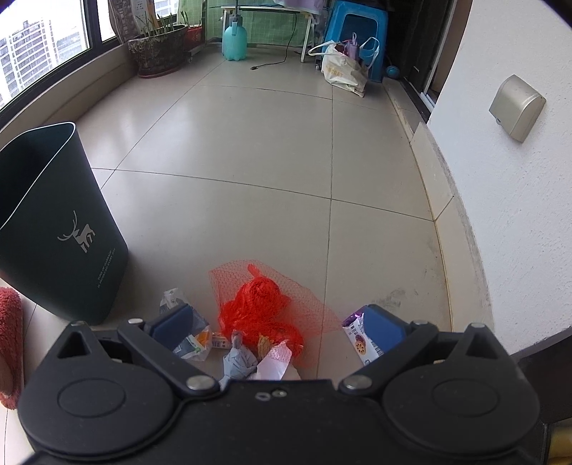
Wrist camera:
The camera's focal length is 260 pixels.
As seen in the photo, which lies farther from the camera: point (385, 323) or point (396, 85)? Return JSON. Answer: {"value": "point (396, 85)"}
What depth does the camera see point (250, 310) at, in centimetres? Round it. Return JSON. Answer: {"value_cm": 38}
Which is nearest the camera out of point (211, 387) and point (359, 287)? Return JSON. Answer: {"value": "point (211, 387)"}
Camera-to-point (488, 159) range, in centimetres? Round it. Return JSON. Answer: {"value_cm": 40}
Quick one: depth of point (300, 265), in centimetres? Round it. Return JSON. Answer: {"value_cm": 48}
